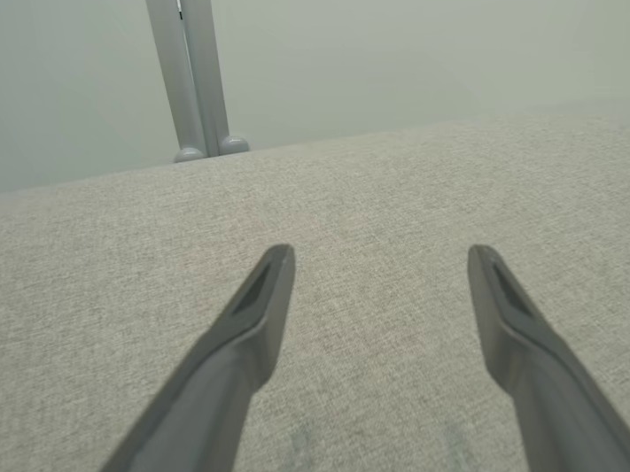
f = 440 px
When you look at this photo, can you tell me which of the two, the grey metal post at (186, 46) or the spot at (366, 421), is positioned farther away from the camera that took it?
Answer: The grey metal post at (186, 46).
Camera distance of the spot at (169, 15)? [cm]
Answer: 54 cm.
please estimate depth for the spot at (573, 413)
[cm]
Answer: 6 cm.
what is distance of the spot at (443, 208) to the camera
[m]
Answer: 0.25 m.
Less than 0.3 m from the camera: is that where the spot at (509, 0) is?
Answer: No.
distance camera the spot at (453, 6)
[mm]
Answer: 647 mm.
